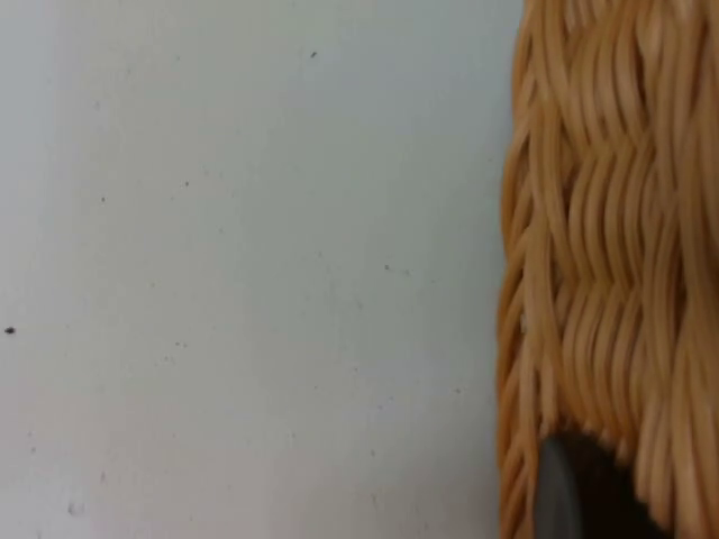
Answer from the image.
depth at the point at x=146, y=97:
15 cm.
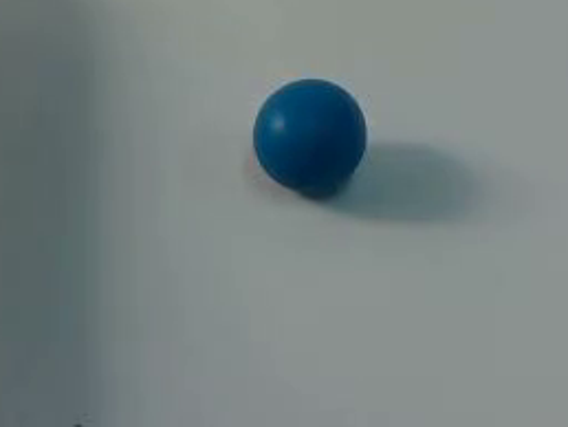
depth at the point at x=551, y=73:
59 cm.
